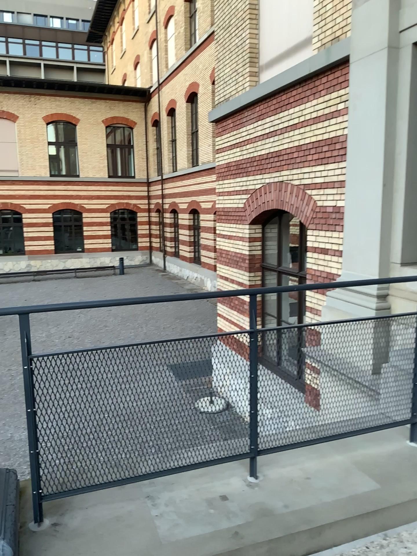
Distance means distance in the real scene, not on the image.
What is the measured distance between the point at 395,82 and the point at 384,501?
354cm

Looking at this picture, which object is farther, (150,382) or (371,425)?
(371,425)

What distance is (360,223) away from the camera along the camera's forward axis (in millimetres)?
4586

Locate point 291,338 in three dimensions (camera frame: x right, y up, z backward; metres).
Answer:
(0.44, -0.36, -2.44)

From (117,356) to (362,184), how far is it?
10.9 feet

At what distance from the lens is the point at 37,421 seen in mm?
2041

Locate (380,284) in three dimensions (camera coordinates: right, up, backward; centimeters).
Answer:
(164, -12, -437)

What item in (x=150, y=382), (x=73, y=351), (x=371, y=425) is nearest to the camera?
(x=73, y=351)

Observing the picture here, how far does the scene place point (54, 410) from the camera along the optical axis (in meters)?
2.06

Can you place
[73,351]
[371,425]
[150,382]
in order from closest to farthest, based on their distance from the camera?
[73,351] → [150,382] → [371,425]

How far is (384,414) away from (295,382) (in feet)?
2.24

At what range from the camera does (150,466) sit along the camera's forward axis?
2.25 m

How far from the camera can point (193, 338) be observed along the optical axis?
2232mm

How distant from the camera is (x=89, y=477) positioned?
215 centimetres

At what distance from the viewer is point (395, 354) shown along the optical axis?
8.74ft

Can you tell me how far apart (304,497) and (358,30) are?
423cm

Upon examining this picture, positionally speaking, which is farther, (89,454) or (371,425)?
(371,425)

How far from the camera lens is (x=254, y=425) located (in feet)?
7.86

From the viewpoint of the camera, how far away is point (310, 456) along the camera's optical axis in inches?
103

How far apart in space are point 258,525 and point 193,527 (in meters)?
0.29

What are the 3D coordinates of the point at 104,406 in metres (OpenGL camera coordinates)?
(-0.48, -0.62, -2.13)

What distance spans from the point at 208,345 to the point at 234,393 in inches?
11.9
